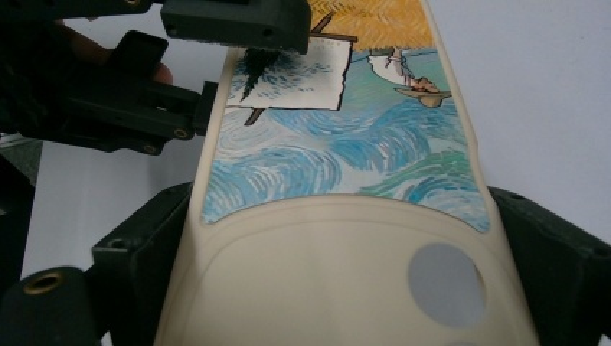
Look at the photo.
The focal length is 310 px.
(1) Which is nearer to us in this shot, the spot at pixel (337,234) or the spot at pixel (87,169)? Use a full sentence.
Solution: Between the spot at pixel (337,234) and the spot at pixel (87,169), the one that comes first in depth is the spot at pixel (337,234).
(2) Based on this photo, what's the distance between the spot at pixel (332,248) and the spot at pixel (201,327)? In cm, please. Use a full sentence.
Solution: The spot at pixel (332,248) and the spot at pixel (201,327) are 3.0 cm apart.
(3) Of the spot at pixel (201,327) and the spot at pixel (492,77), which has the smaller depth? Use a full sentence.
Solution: Between the spot at pixel (201,327) and the spot at pixel (492,77), the lens is nearest to the spot at pixel (201,327).
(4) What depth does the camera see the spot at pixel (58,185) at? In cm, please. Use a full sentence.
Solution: The spot at pixel (58,185) lies at roughly 21.0 cm from the camera.
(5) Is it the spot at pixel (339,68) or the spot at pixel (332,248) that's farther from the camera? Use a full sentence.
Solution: Between the spot at pixel (339,68) and the spot at pixel (332,248), the object deeper in the scene is the spot at pixel (339,68).
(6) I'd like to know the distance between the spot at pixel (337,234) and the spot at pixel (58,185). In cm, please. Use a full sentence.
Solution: The direct distance between the spot at pixel (337,234) and the spot at pixel (58,185) works out to 22.6 cm.
